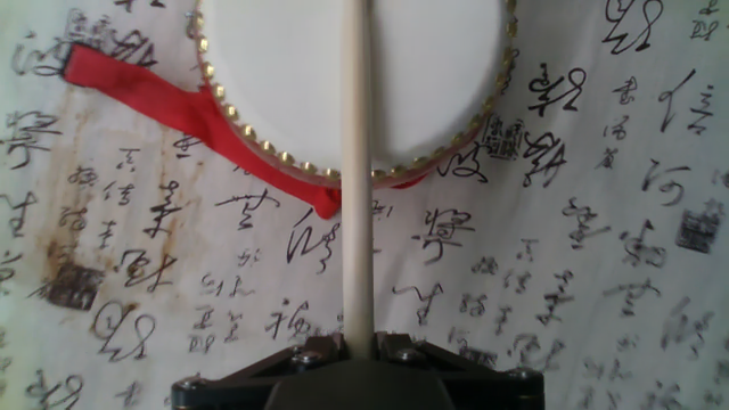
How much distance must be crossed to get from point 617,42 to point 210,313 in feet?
1.169

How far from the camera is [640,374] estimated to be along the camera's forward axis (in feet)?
1.326

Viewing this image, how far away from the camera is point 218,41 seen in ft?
0.829

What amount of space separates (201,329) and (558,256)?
0.890ft

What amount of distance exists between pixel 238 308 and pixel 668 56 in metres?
0.365

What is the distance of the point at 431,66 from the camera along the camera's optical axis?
25.8cm

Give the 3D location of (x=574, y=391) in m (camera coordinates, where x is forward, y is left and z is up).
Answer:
(0.402, -0.161, -0.148)

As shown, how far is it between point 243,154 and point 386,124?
0.463 feet

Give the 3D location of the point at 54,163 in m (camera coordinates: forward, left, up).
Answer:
(0.361, 0.219, 0.026)

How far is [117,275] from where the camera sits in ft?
1.214

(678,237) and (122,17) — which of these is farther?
(678,237)

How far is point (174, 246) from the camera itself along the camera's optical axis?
0.371 m

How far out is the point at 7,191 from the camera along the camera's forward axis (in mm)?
361

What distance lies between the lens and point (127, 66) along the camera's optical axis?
0.339 meters

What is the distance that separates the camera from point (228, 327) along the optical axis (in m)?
0.376

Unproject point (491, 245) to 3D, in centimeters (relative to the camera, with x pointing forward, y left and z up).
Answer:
(38.6, -9.3, -3.4)

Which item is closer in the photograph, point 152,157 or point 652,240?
point 152,157

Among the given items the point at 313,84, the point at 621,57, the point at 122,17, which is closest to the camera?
the point at 313,84

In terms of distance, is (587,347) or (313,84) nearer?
(313,84)

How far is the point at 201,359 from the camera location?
0.377 m

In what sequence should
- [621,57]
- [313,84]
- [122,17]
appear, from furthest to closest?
1. [621,57]
2. [122,17]
3. [313,84]

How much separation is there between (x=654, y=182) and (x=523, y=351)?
161 mm

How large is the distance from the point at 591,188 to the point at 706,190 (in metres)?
0.091
